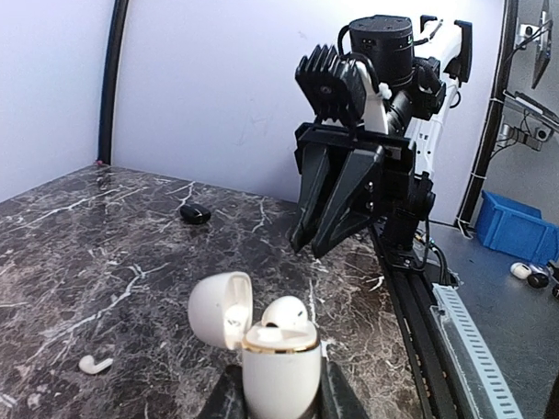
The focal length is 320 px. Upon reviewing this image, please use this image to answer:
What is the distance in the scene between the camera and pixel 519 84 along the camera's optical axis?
0.678 metres

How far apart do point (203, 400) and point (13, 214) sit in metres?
0.472

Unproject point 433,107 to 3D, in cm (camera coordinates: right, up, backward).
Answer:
(16.7, 11.0, -30.3)

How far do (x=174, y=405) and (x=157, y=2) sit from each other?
90.3 centimetres

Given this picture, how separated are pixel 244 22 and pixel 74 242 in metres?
0.615

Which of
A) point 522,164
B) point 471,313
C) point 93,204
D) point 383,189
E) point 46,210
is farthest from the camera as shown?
point 522,164

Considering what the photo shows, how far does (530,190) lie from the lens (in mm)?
864

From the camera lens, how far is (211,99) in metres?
0.748

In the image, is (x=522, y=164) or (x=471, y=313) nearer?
(x=471, y=313)

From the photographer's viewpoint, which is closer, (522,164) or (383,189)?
(383,189)

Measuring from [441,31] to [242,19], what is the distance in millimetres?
480

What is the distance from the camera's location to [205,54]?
711mm

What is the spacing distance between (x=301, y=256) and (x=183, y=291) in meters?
0.202

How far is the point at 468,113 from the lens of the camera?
676mm

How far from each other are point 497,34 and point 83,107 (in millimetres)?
1091

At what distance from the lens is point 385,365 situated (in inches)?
11.55

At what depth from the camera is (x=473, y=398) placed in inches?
9.67

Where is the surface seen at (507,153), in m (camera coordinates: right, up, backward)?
(0.746, 0.181, -0.834)

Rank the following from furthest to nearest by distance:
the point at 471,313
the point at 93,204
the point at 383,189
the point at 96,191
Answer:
1. the point at 96,191
2. the point at 93,204
3. the point at 471,313
4. the point at 383,189

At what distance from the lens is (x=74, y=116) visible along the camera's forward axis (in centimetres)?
65.7

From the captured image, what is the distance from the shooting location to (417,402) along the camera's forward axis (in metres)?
0.247

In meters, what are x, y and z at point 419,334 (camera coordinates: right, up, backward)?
(0.175, -0.156, -0.346)

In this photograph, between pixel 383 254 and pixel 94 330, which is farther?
pixel 383 254
